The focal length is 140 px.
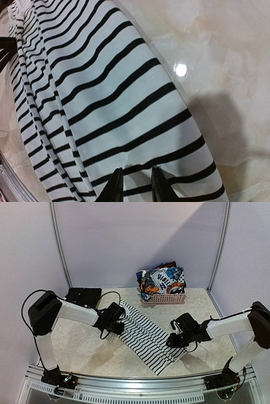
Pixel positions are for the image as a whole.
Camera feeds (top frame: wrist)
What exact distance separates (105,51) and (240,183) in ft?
0.469

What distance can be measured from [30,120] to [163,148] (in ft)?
0.572

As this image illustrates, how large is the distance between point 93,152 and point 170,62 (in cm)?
9.6

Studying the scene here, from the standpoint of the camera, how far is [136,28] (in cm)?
10.0

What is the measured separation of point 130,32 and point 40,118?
5.63 inches

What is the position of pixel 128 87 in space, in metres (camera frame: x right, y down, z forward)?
(-0.005, -0.009, 0.101)

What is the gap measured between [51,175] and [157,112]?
0.508ft

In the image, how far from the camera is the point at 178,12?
3.43 inches

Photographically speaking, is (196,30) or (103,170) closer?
(196,30)

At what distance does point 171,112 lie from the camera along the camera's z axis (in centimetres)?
8.9

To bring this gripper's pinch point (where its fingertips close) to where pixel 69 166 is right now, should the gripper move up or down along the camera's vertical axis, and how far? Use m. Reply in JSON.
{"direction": "down", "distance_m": 0.019}

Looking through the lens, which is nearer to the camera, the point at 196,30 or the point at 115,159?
the point at 196,30

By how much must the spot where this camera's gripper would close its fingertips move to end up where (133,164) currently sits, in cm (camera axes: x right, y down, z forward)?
(-0.3, -0.4, 0.8)

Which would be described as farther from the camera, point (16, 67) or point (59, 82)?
point (16, 67)

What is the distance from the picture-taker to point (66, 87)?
0.125 metres

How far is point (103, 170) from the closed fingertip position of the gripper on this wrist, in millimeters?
36

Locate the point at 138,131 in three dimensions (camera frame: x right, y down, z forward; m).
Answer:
(0.002, 0.022, 0.099)

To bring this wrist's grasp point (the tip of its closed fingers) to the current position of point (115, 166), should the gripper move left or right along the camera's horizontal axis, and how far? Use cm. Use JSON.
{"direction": "left", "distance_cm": 1.8}

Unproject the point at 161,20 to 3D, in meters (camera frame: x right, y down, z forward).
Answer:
(0.018, -0.058, 0.092)

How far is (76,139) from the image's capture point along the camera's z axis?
0.123 m

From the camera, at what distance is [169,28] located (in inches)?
3.54

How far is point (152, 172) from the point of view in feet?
0.287

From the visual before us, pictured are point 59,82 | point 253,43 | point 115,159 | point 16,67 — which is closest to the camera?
point 253,43

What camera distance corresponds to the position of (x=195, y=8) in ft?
0.269

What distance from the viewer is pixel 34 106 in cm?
15.1

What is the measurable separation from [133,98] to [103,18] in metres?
0.073

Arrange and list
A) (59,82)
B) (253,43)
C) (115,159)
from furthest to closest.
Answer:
(59,82) > (115,159) > (253,43)
